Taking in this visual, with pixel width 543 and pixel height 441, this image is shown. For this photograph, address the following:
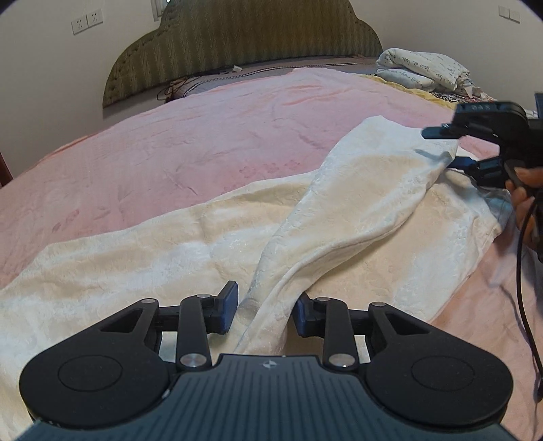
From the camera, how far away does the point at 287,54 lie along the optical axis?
1411 mm

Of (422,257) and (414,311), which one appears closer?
(414,311)

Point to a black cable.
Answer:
(519,272)

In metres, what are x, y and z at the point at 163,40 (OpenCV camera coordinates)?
(-0.580, -1.037, 1.014)

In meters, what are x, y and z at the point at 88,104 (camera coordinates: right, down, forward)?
(-0.996, -0.703, 1.015)

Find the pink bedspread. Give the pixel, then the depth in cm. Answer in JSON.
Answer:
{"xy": [203, 136], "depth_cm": 37.5}

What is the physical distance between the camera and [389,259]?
0.171 metres

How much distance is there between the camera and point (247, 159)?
0.308 meters

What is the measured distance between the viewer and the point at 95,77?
0.954 meters

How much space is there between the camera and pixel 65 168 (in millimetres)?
367

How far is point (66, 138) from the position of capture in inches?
40.89

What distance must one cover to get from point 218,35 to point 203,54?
149mm

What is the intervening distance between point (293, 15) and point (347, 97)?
1.383m

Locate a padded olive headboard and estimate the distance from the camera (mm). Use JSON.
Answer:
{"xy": [238, 37], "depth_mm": 1195}

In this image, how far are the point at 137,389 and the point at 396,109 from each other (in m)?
0.556

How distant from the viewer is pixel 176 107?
0.521 m

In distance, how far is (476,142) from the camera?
1.030 feet

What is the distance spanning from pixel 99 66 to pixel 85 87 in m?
0.134

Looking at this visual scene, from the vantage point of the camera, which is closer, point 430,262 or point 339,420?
point 339,420

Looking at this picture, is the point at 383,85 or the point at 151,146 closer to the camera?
the point at 151,146
